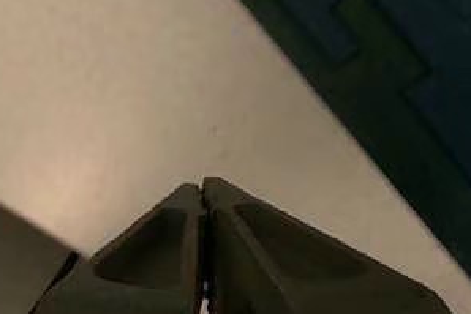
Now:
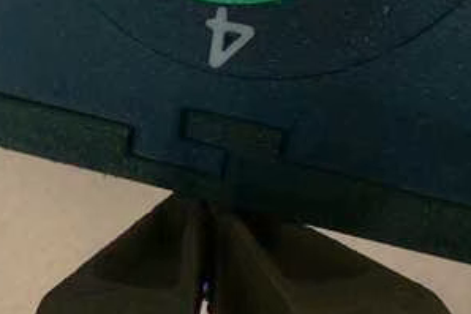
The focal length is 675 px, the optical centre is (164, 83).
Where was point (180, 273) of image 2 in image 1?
on the gripper
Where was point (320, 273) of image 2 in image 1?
on the gripper
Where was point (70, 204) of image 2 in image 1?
out of view
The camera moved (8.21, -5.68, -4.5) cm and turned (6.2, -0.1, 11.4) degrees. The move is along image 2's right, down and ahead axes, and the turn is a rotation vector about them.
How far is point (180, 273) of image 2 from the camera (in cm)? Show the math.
Same point in image 1: it moves with the camera, so can't triangulate
Depth ≈ 9.1 cm
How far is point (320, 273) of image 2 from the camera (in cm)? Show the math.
Same point in image 1: it moves with the camera, so can't triangulate
Depth ≈ 9.0 cm
